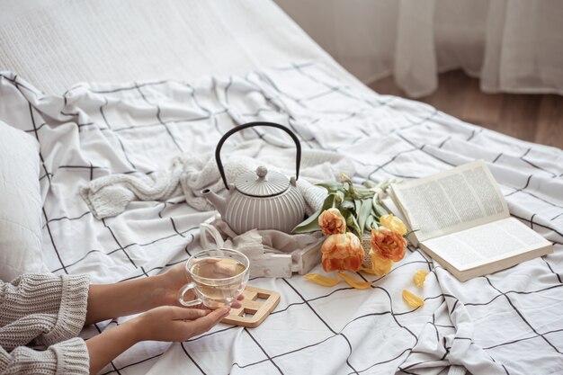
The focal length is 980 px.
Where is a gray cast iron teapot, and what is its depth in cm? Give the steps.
Position in the image: (259, 193)
Edges: (228, 130), (281, 231)
Span in pixels = √((281 − 228)² + (231 − 130)²) = 114 px
Actual span ≈ 20.9 cm
Distance from the camera = focal length × actual span / span in pixels = 980 × 20.9 / 114 = 179.7 cm
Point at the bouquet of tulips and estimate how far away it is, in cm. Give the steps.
Position in the image: (357, 228)
Edges: (318, 184), (391, 265)
Span in pixels = √((391 − 318)² + (265 − 184)²) = 109 px
Actual span ≈ 19.4 cm
Distance from the camera = focal length × actual span / span in pixels = 980 × 19.4 / 109 = 174.4 cm
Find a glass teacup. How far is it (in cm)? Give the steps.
Position in the image: (216, 277)
Edges: (179, 299), (247, 258)
Span in pixels = √((247 − 179)² + (299 − 258)²) = 79 px
Actual span ≈ 13.4 cm
Distance from the camera = focal length × actual span / span in pixels = 980 × 13.4 / 79 = 166.2 cm
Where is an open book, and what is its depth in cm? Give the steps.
Position in the image: (465, 222)
Edges: (393, 184), (542, 254)
Span in pixels = √((542 − 393)² + (254 − 184)²) = 165 px
Actual span ≈ 31.4 cm
Distance from the camera = focal length × actual span / span in pixels = 980 × 31.4 / 165 = 186.5 cm
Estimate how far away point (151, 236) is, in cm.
191.5
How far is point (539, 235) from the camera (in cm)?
182.0
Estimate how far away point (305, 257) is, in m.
1.778
